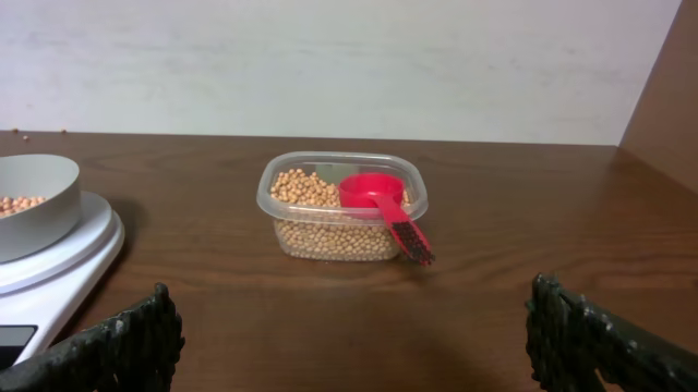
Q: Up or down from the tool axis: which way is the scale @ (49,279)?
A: down
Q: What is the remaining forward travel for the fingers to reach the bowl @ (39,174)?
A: about 23.6 cm
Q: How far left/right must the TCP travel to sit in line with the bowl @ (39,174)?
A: left: 29.2 cm
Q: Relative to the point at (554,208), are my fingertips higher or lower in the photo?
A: lower
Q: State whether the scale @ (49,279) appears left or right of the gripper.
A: left
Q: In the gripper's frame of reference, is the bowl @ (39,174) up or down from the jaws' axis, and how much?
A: down: 5.0 cm
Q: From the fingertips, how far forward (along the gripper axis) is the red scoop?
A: about 22.7 cm
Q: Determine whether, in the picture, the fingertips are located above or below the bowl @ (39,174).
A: below
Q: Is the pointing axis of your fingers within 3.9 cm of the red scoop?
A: nope
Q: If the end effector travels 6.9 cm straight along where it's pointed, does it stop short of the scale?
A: yep
